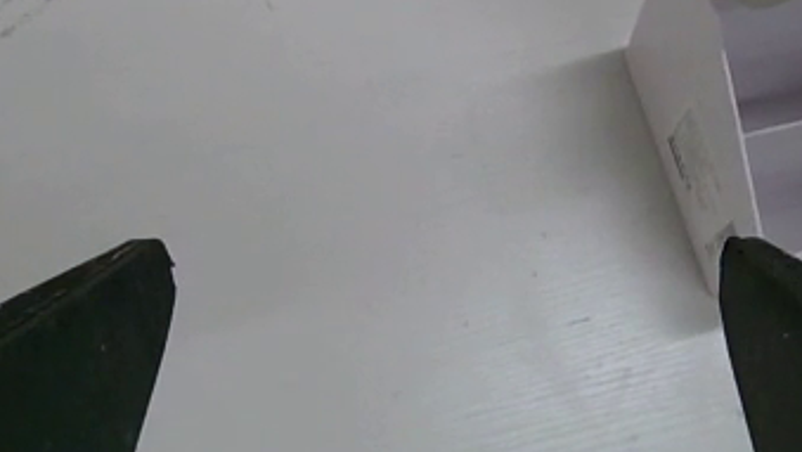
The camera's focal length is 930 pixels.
Q1. Measured horizontally, which side edge of the photo is a longer distance from the white organiser at pixel (x=786, y=84): left or right?
A1. left

Q2. Would a gripper starting at the left edge of the image have less or more risk of hitting the white organiser at pixel (x=786, y=84) than one at the right edge?
A2. less

